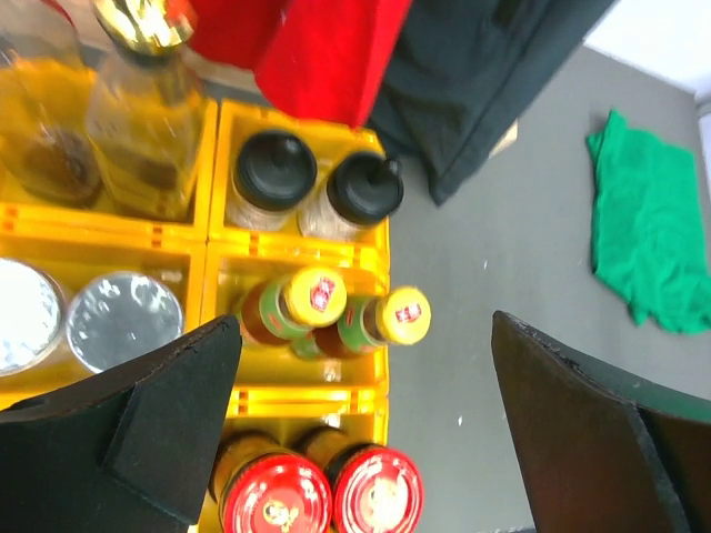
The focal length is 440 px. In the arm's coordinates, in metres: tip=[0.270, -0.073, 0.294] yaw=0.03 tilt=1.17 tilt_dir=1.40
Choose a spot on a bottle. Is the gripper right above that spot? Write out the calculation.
Bottle: pixel (371, 322)
Spot straight below the gripper: (238, 359)
Error right in the picture: about 0.054 m
Error up in the picture: about 0.016 m
Picture right, in the arm's axes = (cos(yaw), sin(yaw)) = (cos(0.03), sin(0.03)) = (1.000, 0.030)
Picture up, in the arm's axes = (-sin(yaw), cos(yaw)) = (-0.030, 1.000)
Move = error right * picture right + error up * picture up = 0.054 * (1.000, 0.030) + 0.016 * (-0.030, 1.000) = (0.054, 0.018) m
Goal = tip + move = (0.270, -0.073) + (0.054, 0.018) = (0.324, -0.055) m
Distance to move = sqrt(0.054^2 + 0.018^2) = 0.057 m
Lined up (within 0.02 m)? 0.057 >= 0.02, so no
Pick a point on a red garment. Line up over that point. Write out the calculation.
Red garment: pixel (317, 54)
Spot straight below the gripper: (238, 359)
Error right in the picture: about -0.007 m (measured in the arm's xy plane; from this camera angle, the point appears right of the landing spot)
Error up in the picture: about 0.140 m
Picture right, in the arm's axes = (cos(yaw), sin(yaw)) = (cos(0.03), sin(0.03)) = (1.000, 0.030)
Picture up, in the arm's axes = (-sin(yaw), cos(yaw)) = (-0.030, 1.000)
Move = error right * picture right + error up * picture up = -0.007 * (1.000, 0.030) + 0.140 * (-0.030, 1.000) = (-0.011, 0.140) m
Goal = tip + move = (0.270, -0.073) + (-0.011, 0.140) = (0.259, 0.067) m
Distance to move = sqrt((-0.011)^2 + 0.140^2) = 0.140 m
Lined up before moving (within 0.02 m)? 0.140 >= 0.02, so no
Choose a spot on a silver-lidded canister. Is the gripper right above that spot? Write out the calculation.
Silver-lidded canister: pixel (124, 315)
Spot straight below the gripper: (238, 359)
Error right in the picture: about -0.084 m
Error up in the picture: about 0.015 m
Picture right, in the arm's axes = (cos(yaw), sin(yaw)) = (cos(0.03), sin(0.03)) = (1.000, 0.030)
Picture up, in the arm's axes = (-sin(yaw), cos(yaw)) = (-0.030, 1.000)
Move = error right * picture right + error up * picture up = -0.084 * (1.000, 0.030) + 0.015 * (-0.030, 1.000) = (-0.084, 0.012) m
Goal = tip + move = (0.270, -0.073) + (-0.084, 0.012) = (0.186, -0.061) m
Distance to move = sqrt((-0.084)^2 + 0.012^2) = 0.085 m
Lined up (within 0.02 m)? 0.085 >= 0.02, so no
